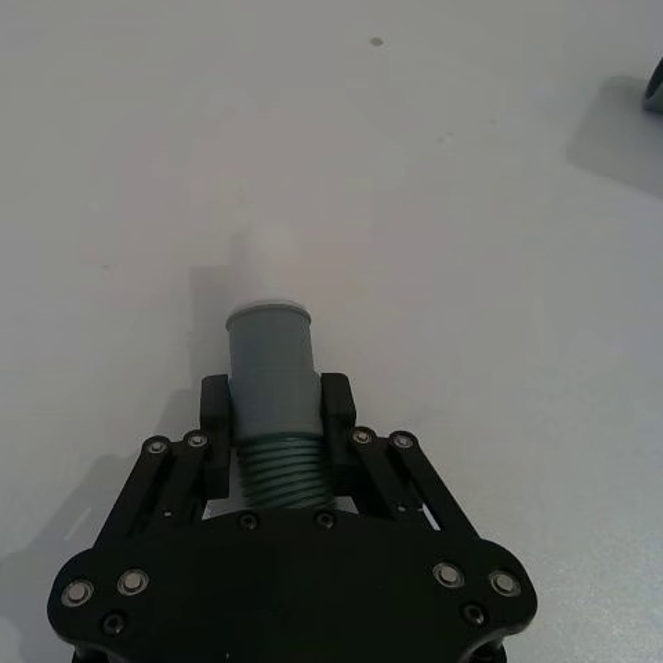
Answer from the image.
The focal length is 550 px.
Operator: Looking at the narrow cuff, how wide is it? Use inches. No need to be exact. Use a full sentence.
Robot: To grasp the narrow cuff, the gripper must open about 1 in.
